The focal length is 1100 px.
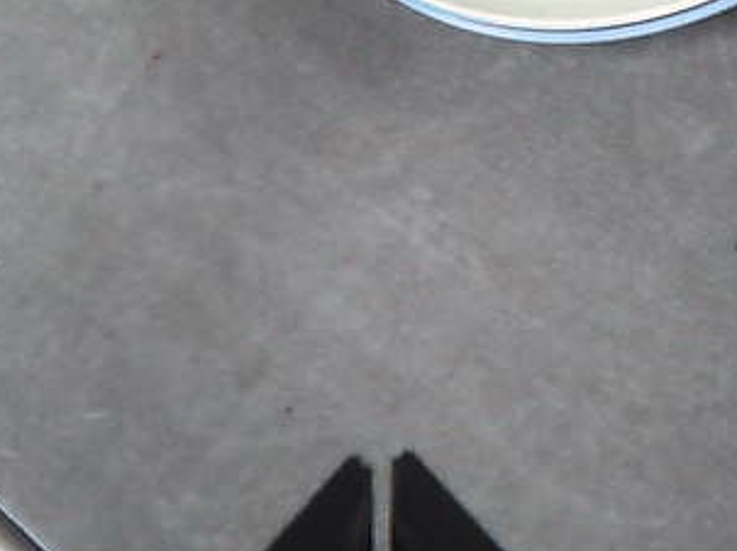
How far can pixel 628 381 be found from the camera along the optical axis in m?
0.306

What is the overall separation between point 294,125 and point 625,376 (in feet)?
0.421

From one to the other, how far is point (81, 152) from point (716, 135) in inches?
7.94

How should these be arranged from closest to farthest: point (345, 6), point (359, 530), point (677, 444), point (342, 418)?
point (359, 530) < point (677, 444) < point (342, 418) < point (345, 6)

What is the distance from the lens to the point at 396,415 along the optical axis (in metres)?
0.322

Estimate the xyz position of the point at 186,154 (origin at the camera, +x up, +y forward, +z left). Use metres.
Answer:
(0.039, 0.355, 0.059)

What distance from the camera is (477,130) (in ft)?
1.084

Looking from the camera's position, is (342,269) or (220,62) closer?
(342,269)

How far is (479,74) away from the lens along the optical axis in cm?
33.4

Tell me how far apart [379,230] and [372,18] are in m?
0.070

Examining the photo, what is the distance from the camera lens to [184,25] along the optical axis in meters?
0.363

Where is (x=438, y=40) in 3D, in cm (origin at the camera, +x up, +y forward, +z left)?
(7.4, 34.0, -2.2)

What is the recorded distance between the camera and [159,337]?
34.7cm

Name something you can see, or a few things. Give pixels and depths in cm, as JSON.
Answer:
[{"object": "blue plate", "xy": [552, 28], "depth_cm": 30.4}]

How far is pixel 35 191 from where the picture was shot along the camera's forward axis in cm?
36.8

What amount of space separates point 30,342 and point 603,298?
183 millimetres

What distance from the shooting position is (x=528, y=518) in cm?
30.8

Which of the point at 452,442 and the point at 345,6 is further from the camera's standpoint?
the point at 345,6
